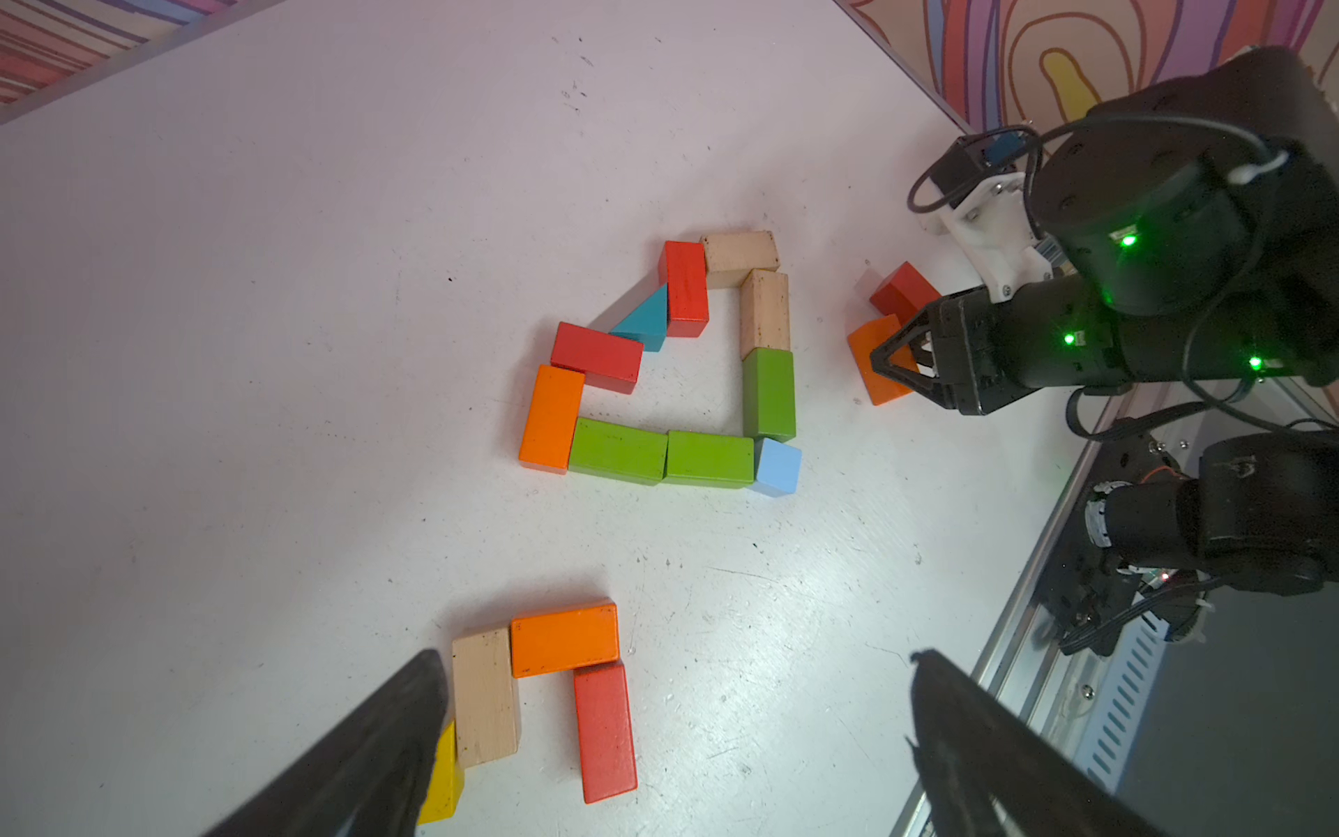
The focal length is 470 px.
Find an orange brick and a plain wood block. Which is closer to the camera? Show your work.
Orange brick: at (555, 402), depth ≈ 29.7 cm
Plain wood block: at (736, 251), depth ≈ 35.5 cm
Comparison: 29.7 < 35.5
Answer: orange brick
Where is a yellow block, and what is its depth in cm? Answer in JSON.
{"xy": [448, 777], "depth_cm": 23.9}
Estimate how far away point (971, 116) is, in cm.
54.5
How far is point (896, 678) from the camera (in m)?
0.334
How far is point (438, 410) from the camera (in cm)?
30.9
